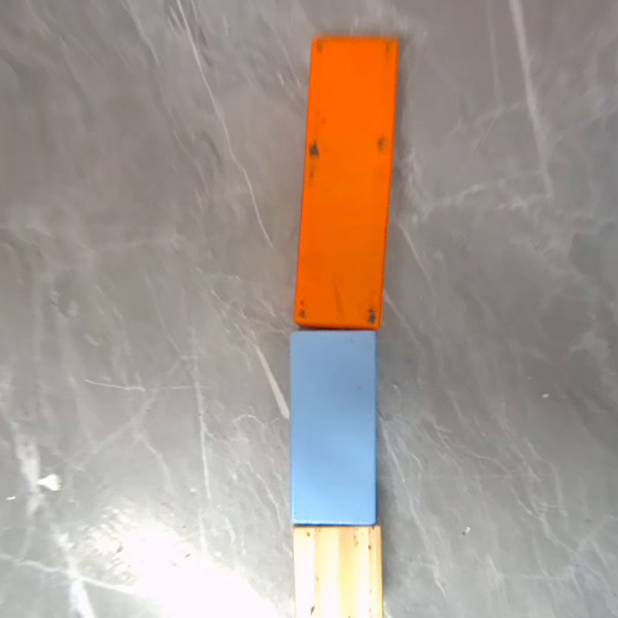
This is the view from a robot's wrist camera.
- narrower than 13 millimeters, the orange block at (355,64)?
- no
- Looking at the light blue block at (330,355), how wide is it? Reply in plain English.
- From the image, the width of the light blue block at (330,355) is estimated at 28 millimeters.
- Distance from the orange block at (355,64) to the light blue block at (330,355)? Reply in plain English.
- Straight-line distance, the light blue block at (330,355) to the orange block at (355,64): 89 millimeters.
- The small wood block at (335,553) is how far from the camera? Reply in plain English.
- Measured from the camera, the small wood block at (335,553) is 164 millimeters away.
